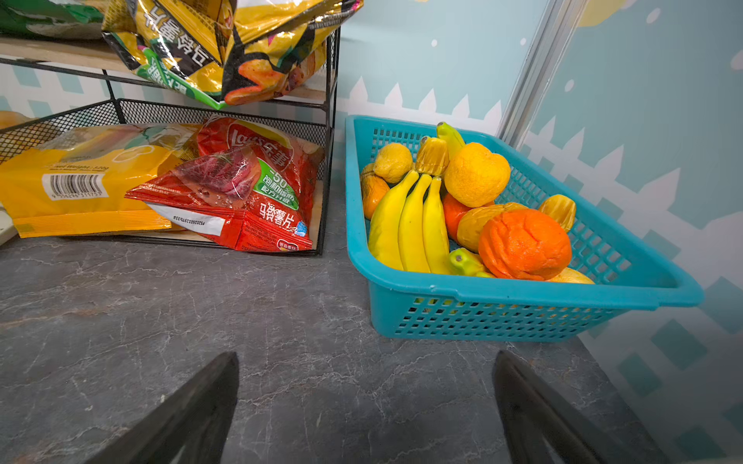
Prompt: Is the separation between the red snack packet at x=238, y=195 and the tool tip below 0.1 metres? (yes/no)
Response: No.

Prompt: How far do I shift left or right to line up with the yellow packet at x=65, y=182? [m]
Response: About 0.260 metres left, I think.

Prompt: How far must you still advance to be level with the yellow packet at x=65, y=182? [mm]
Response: 159 millimetres.

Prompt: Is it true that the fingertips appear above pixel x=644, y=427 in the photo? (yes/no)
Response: Yes.

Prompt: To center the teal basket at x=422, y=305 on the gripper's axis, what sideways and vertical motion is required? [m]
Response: In the tool frame, pointing the fingers straight at the teal basket at x=422, y=305 calls for a shift of 0.042 metres right and 0.045 metres down.

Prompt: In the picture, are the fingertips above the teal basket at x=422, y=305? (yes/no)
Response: No.

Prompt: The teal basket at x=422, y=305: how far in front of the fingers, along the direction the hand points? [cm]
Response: It's 7.8 centimetres.

